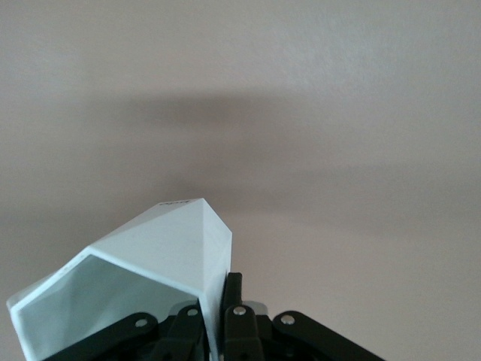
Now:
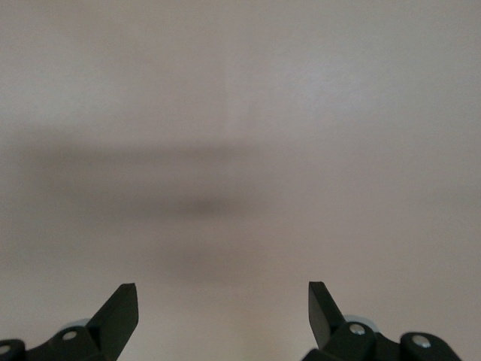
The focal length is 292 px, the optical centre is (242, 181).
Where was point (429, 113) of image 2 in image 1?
[414, 122]
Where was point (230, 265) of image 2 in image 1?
hidden
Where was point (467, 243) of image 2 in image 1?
[458, 315]
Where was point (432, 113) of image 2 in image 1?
[419, 121]
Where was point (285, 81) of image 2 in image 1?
[169, 60]
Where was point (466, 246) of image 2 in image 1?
[456, 319]
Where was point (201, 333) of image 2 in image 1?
out of view
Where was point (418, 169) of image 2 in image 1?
[391, 210]
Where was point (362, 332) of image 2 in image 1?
on the gripper
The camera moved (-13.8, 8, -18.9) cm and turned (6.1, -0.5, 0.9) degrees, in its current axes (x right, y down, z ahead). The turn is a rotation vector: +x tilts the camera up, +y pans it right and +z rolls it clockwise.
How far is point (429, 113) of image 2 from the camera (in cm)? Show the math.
Same point in image 1: (414, 122)
Lens distortion: small
Without the rotation = (414, 122) rotated by (-6.1, 0.5, -0.9) degrees = (414, 151)
Disparity in y = 151 - 113 = 38 px
Pixels from centre = 151 - 181 = -30 px
Depth = (focal length × move down - pixels from centre × move ahead) / disparity = (292 × 8 - (-30) × (-18.9)) / 38 = (2336 - 567) / 38 = 1769 / 38 = 46.6 cm
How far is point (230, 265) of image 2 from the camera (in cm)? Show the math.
Same point in image 1: hidden, so can't triangulate
Depth by eye ≈ 56.0 cm
